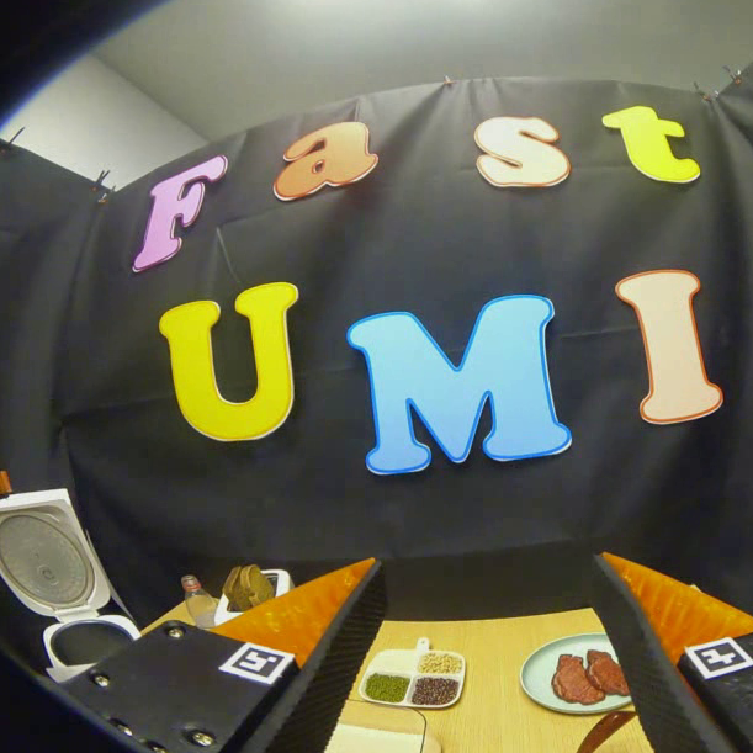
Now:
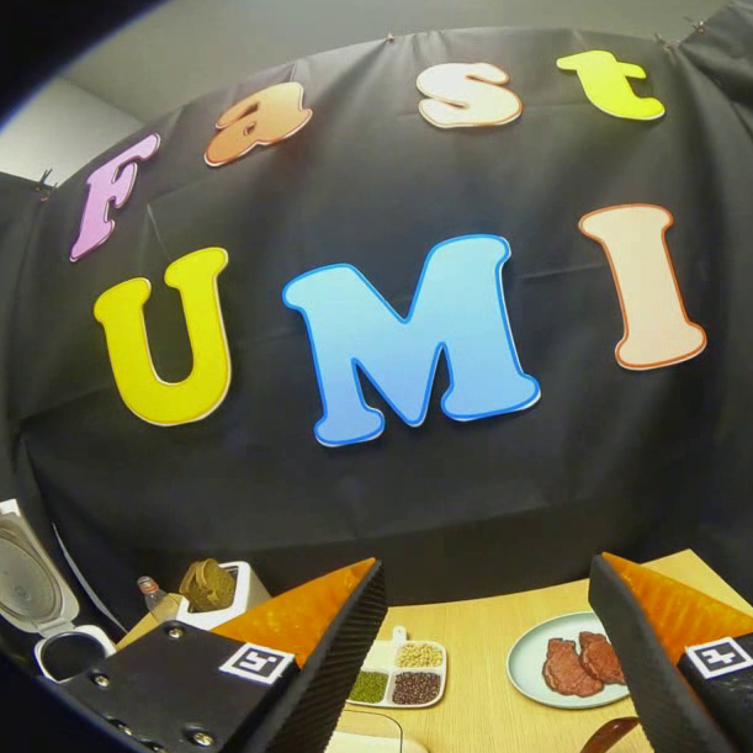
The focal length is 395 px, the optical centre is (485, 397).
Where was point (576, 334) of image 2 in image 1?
[607, 389]
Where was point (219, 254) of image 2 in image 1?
[290, 290]
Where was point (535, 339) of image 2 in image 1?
[570, 391]
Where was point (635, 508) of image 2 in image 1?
[649, 545]
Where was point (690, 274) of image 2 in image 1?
[713, 338]
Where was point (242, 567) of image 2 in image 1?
[281, 575]
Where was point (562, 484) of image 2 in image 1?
[584, 521]
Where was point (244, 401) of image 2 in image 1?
[301, 425]
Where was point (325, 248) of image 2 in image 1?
[388, 294]
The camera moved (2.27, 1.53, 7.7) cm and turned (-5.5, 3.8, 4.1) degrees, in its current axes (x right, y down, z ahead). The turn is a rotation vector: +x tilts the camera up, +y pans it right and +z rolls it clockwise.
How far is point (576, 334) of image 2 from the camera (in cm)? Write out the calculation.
Same point in image 1: (607, 389)
Lens distortion: too large to triangulate
Depth by eye ≈ 56.9 cm
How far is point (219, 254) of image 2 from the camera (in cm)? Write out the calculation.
Same point in image 1: (290, 290)
Lens distortion: too large to triangulate
Depth by eye ≈ 49.9 cm
